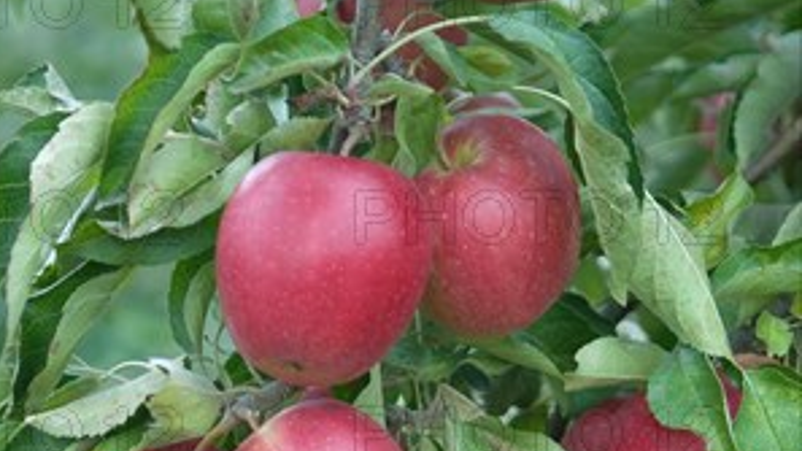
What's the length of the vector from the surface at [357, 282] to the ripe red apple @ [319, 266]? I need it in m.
roughly 0.013 meters
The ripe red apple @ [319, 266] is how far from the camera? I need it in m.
roughly 1.070 meters
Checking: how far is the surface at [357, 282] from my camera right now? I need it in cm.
roughly 106.9 centimeters
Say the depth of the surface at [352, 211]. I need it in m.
roughly 1.067 meters
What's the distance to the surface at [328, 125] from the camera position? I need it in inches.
roughly 44.0 inches
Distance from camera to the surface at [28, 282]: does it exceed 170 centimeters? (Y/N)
N
